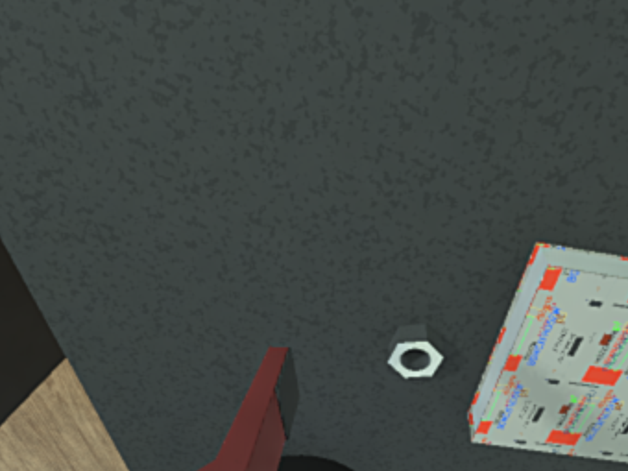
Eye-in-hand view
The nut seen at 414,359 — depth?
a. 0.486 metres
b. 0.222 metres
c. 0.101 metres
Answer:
b
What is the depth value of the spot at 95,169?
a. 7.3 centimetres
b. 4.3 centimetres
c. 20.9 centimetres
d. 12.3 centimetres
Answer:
c
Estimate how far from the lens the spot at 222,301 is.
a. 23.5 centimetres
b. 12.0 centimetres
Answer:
a
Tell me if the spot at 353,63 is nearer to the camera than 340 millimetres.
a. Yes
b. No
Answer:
a
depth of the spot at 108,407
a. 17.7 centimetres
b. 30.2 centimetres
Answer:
b
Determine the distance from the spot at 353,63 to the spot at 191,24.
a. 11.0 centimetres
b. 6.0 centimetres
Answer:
b
